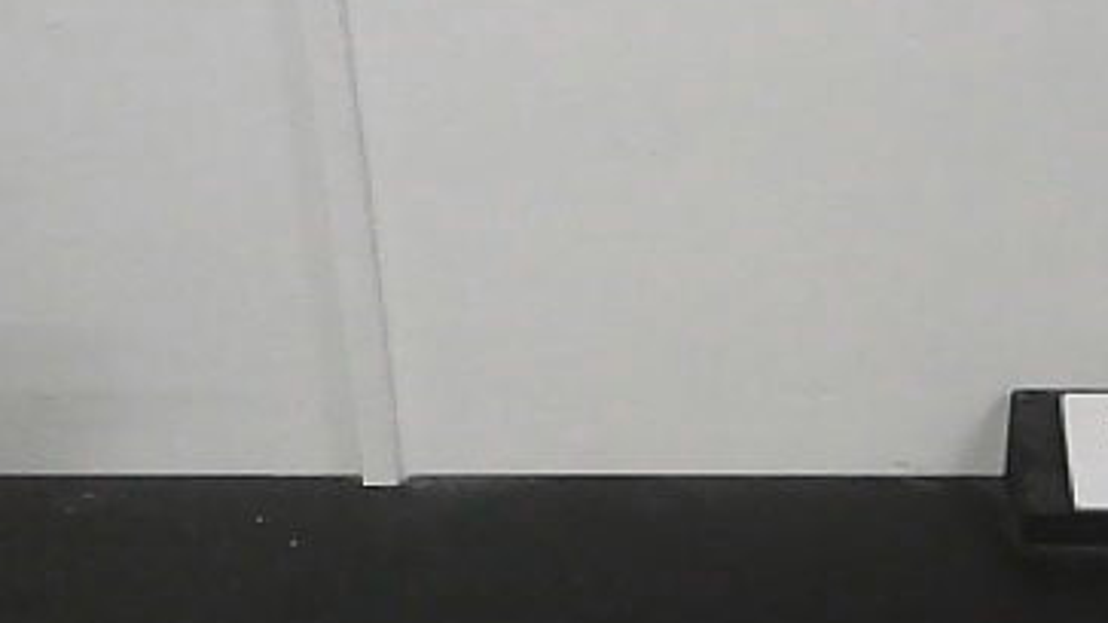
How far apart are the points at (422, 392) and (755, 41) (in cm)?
33.1
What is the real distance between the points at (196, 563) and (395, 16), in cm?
36.8
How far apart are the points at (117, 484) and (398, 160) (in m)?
0.33
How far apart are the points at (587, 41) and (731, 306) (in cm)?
19.7
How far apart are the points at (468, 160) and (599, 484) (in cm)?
24.3
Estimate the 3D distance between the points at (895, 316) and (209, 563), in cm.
46.9
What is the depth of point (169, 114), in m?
0.96
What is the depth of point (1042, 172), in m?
0.96
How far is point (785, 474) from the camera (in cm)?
104.9
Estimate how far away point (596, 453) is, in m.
1.05
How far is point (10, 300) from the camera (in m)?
1.01
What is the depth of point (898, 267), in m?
0.99
